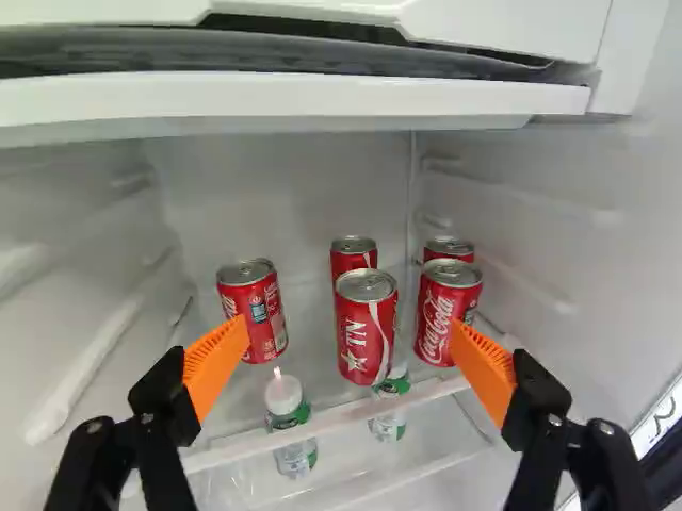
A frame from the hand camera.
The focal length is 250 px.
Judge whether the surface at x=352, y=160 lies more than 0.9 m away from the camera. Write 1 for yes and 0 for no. 0
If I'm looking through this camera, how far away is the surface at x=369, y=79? I'd say 0.115 m.
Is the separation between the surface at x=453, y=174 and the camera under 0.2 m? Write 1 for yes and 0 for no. 0
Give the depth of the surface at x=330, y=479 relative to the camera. The surface at x=330, y=479 sits about 0.338 m away.
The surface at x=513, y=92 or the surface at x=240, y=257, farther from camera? The surface at x=240, y=257 lies farther out.
